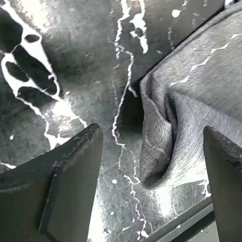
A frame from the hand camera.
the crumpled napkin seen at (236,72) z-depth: 25.6 centimetres
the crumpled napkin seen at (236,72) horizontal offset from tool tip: right: 7.4 centimetres
